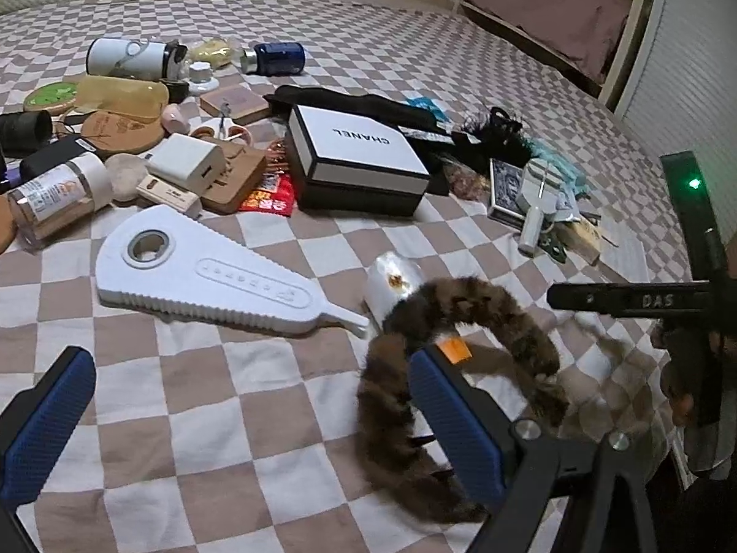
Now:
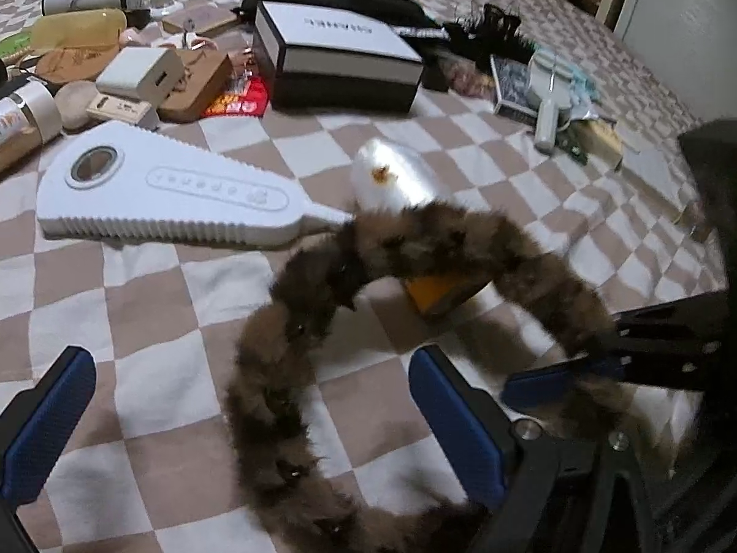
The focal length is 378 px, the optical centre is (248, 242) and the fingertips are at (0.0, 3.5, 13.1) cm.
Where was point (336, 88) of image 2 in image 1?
[355, 196]
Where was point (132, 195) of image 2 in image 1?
[182, 280]
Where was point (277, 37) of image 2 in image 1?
[310, 147]
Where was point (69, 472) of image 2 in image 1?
[128, 499]
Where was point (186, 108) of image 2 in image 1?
[227, 202]
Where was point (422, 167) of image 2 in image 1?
[418, 271]
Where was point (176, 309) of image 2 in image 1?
[217, 378]
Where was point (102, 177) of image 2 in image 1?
[157, 260]
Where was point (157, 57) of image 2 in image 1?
[206, 152]
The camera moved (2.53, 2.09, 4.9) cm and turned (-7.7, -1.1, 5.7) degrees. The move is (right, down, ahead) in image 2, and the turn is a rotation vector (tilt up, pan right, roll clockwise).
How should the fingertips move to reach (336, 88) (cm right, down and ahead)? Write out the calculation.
In image 1: (355, 196)
Lens distortion: too large to triangulate
Estimated depth ~ 24.8 cm
Right of the camera ~ 6.3 cm
Down from the camera ~ -11.0 cm
Offset = (right, down, depth) - fingertips = (6.3, -11.0, 24.8) - (0.0, 3.5, 13.1) = (6.3, -14.5, 11.7) cm
Is that point where the fingertips would close? no
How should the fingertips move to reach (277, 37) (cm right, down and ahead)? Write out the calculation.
In image 1: (310, 147)
Lens distortion: too large to triangulate
Estimated depth ~ 22.7 cm
Right of the camera ~ 1.9 cm
Down from the camera ~ -13.8 cm
Offset = (right, down, depth) - fingertips = (1.9, -13.8, 22.7) - (0.0, 3.5, 13.1) = (1.9, -17.3, 9.6) cm
Is that point where the fingertips would close? no
